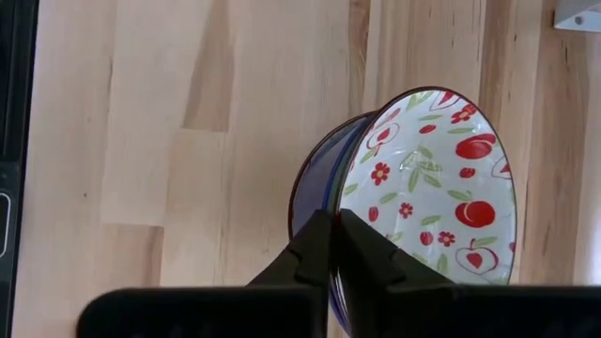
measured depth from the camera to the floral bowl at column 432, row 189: 6 inches
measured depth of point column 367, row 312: 3 inches
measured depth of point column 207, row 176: 8 inches
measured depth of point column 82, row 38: 8 inches
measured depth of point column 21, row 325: 8 inches
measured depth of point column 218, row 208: 8 inches
